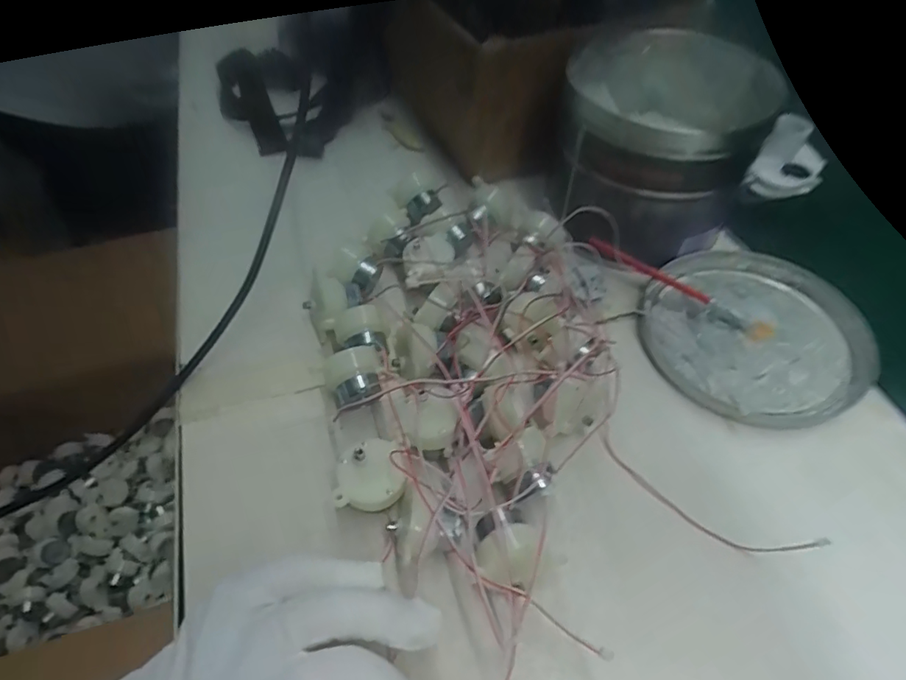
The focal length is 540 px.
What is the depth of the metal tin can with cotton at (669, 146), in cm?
37.8
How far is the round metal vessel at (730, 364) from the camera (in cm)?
33.5
